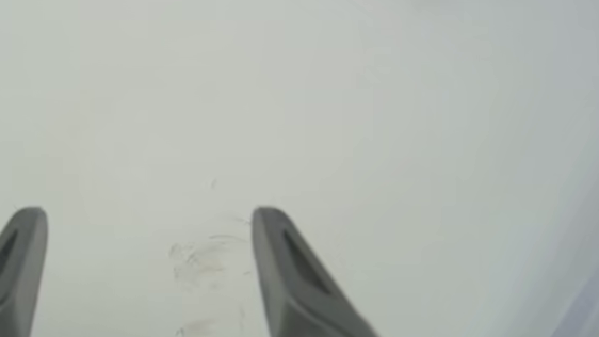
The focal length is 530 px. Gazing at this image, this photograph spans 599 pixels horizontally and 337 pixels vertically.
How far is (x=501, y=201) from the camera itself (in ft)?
2.29

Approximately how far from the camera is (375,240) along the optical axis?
2.108 feet

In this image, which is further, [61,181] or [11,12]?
[61,181]

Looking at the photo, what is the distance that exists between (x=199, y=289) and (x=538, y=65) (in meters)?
0.44

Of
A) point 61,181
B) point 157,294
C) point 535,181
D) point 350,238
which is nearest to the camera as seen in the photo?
point 61,181

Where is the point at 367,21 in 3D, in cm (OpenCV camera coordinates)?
(6.2, -14.4, 55.9)

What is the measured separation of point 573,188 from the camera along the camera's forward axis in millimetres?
733

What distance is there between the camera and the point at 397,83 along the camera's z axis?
1.945ft

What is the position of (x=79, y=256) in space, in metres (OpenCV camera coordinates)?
(-0.226, 0.091, 0.509)

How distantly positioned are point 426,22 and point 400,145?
12.7 centimetres

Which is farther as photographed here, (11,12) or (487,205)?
(487,205)

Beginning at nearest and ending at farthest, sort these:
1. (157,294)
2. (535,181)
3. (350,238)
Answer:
(157,294)
(350,238)
(535,181)

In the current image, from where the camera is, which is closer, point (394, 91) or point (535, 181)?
point (394, 91)

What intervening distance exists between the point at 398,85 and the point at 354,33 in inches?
2.99

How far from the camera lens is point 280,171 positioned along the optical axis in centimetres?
57.1

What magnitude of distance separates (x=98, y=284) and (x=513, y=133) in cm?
49.1

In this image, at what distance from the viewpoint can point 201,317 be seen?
587mm

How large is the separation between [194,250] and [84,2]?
277 mm

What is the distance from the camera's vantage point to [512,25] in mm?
621

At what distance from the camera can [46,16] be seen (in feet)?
1.42

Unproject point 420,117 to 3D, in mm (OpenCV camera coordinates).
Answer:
(123, -54, 617)

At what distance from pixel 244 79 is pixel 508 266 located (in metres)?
0.43

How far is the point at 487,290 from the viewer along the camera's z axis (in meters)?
0.74
